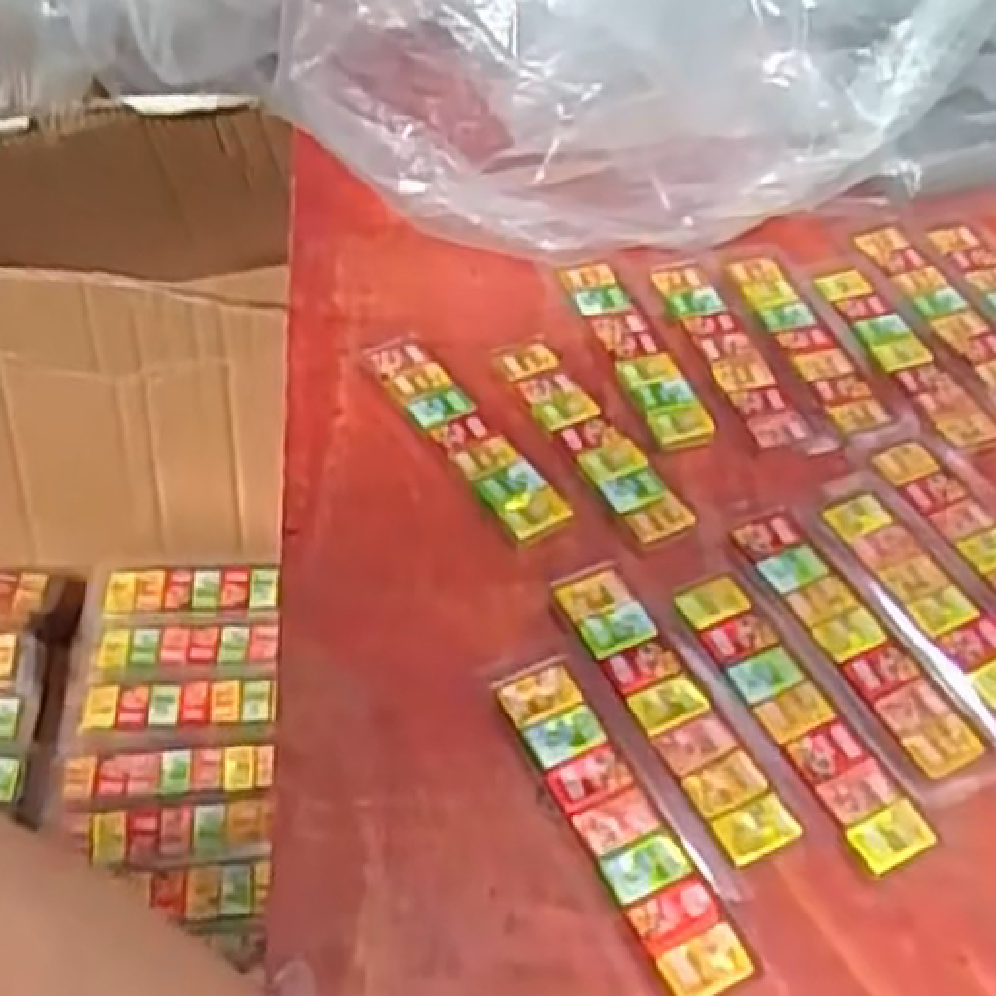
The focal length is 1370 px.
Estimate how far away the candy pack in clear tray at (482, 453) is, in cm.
55.5
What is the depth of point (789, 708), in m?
0.464
